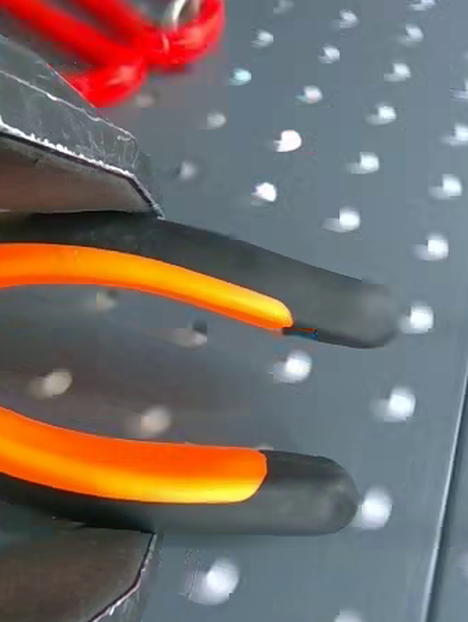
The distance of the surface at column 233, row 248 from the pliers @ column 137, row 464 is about 4 cm.
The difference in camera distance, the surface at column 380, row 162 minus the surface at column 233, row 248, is 7 cm.
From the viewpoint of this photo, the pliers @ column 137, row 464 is 9 cm away.
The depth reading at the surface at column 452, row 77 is 19 cm.
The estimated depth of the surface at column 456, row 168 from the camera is 17 cm.
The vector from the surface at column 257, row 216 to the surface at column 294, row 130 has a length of 4 cm.
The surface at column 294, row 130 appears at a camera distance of 17 cm.
